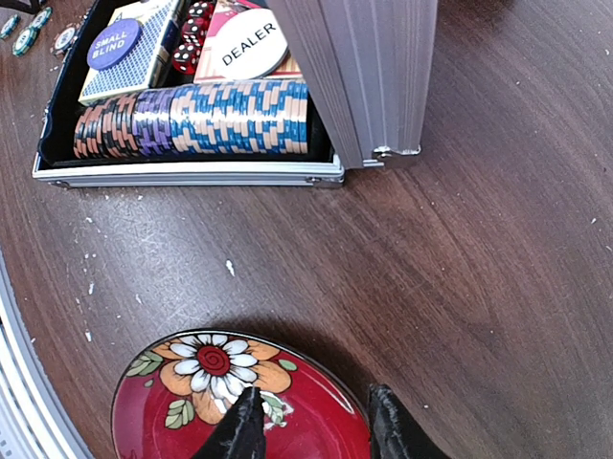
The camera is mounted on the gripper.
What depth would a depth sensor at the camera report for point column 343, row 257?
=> 17.0 cm
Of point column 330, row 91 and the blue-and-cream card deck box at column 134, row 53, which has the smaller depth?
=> point column 330, row 91
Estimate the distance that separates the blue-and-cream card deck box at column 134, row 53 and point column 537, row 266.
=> 29.0 cm
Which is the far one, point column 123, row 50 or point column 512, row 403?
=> point column 123, row 50
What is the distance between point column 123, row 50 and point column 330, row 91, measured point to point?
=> 18.3 cm
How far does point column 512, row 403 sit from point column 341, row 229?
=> 14.9 cm
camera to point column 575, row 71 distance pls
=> 17.4 cm
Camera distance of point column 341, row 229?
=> 17.3 cm
